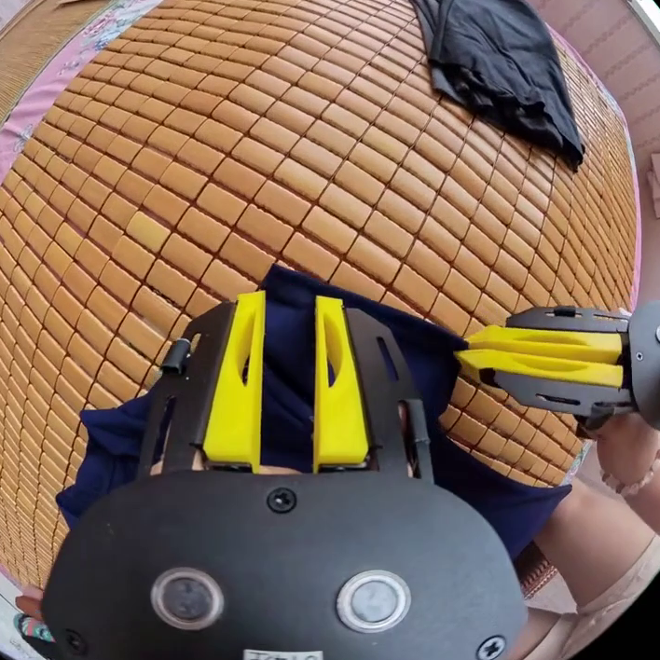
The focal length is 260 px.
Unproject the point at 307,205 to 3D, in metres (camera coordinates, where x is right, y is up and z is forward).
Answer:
(-0.018, 0.109, 0.215)

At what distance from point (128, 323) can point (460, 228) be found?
338 mm

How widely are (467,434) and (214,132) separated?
406mm

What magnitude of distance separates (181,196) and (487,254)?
12.25 inches

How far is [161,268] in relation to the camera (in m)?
0.20

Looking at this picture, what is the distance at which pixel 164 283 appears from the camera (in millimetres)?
204

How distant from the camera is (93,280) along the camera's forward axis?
0.19 metres

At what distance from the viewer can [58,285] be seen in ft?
0.60

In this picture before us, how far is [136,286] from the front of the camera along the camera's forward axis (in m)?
0.20

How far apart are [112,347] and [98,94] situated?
1.102ft

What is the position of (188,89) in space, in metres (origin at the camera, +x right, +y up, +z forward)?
(-0.147, 0.260, 0.181)

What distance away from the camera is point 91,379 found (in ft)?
0.65

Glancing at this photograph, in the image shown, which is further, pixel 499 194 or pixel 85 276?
pixel 499 194

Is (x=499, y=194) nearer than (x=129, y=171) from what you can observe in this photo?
No

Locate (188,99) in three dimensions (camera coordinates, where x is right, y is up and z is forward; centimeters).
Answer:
(-14.4, 24.5, 18.3)

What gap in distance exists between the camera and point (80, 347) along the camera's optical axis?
0.640 feet

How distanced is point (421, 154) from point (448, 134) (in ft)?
0.17

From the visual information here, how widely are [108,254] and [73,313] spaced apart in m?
0.08

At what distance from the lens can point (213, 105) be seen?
189mm

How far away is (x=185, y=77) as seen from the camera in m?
0.18
